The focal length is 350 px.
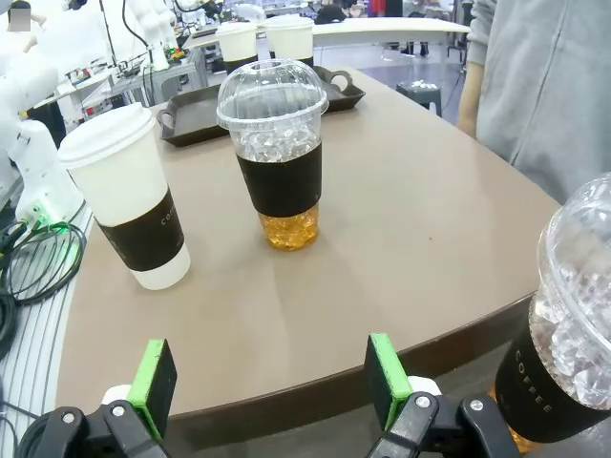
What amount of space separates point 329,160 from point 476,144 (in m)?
0.24

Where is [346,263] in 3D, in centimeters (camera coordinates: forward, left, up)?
(32.4, -3.8, -2.5)

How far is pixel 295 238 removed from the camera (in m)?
0.33

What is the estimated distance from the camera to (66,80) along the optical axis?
168.0 cm

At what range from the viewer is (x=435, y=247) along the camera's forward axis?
0.33 metres

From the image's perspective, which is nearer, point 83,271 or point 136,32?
point 83,271

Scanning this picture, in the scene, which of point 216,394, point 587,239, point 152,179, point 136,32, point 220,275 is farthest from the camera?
point 136,32

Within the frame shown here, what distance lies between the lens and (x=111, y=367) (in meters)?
0.25

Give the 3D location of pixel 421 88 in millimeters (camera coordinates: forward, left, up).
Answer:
(2137, -794, 1026)

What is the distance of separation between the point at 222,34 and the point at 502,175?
0.59 metres

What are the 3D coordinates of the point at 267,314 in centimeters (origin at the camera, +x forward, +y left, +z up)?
(28.8, 3.2, -6.5)

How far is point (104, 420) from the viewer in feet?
0.25

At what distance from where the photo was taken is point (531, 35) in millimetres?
366

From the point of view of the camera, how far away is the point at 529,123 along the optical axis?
42.9cm

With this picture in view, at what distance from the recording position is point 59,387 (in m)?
0.23

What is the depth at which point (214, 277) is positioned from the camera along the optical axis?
32.8 cm

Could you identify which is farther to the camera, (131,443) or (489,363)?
(489,363)

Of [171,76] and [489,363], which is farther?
[171,76]

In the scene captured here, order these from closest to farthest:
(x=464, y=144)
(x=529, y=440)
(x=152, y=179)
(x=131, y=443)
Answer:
(x=131, y=443), (x=529, y=440), (x=152, y=179), (x=464, y=144)

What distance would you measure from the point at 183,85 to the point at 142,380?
2.65 meters

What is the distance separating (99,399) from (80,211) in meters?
0.65

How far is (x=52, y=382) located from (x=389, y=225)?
51.9 cm
